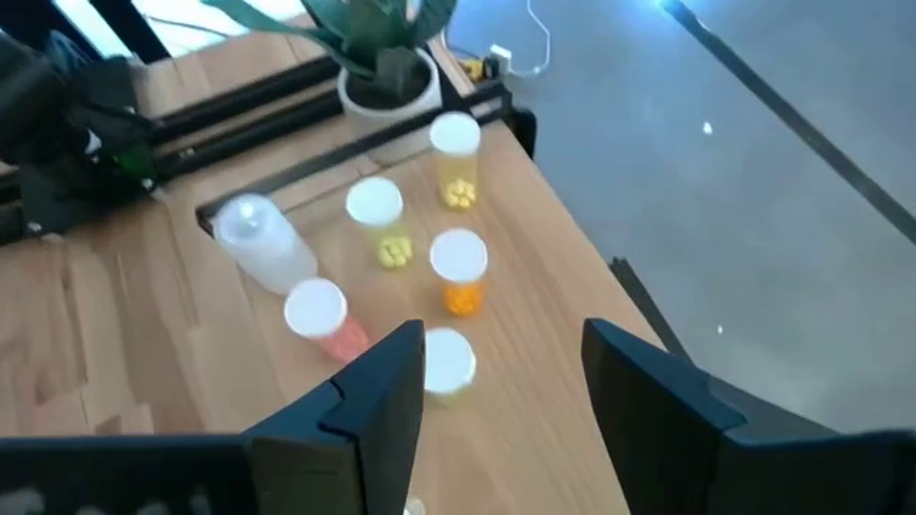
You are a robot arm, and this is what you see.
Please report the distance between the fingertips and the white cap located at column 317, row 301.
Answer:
I estimate 4.8 in.
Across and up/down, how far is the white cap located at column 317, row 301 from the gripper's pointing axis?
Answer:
It's 3.0 in left and 1.3 in down.
